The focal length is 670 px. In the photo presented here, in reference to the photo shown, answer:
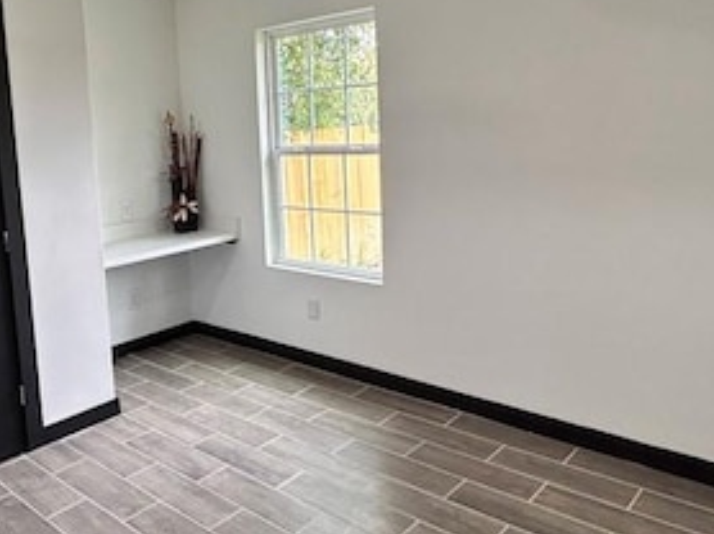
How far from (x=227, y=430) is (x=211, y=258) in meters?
1.59

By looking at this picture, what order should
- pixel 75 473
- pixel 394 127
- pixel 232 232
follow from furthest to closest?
pixel 232 232 → pixel 394 127 → pixel 75 473

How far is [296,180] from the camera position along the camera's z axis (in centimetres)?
422

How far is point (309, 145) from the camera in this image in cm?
409

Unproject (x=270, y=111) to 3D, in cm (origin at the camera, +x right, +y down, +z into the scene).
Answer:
(-59, -102, 420)

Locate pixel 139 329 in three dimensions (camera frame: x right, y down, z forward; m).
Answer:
(-1.56, 0.43, 4.54)

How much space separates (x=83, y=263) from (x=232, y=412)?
1134 millimetres

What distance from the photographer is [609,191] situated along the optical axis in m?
3.04

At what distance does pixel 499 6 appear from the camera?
10.2 feet

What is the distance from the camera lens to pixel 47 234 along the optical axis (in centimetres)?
307

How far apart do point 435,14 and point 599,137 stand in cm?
99

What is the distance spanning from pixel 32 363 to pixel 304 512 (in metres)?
1.48

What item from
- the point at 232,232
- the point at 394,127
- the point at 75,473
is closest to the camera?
the point at 75,473

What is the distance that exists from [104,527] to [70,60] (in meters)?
2.13

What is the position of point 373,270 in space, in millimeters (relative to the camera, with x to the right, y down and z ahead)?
(52, 5, 3975)

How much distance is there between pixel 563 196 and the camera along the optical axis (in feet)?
10.3

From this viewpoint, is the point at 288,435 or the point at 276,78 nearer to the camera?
the point at 288,435

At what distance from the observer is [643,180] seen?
2.95 m

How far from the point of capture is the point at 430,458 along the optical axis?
10.5ft

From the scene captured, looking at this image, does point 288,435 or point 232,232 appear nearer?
point 288,435

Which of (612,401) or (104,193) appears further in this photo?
(104,193)

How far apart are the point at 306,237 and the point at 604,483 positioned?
6.86 ft

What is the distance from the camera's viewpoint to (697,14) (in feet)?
8.89
